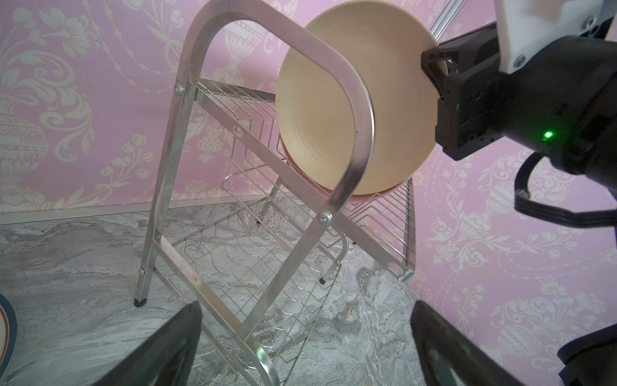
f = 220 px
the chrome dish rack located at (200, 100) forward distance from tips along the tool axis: 0.14 metres.
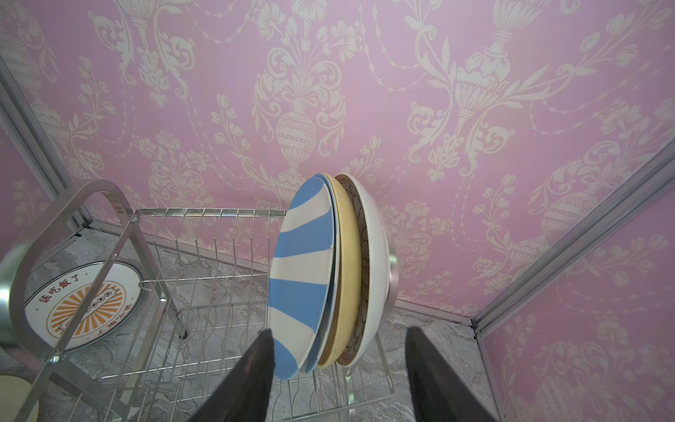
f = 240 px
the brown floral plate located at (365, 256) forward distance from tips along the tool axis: 0.10 metres.
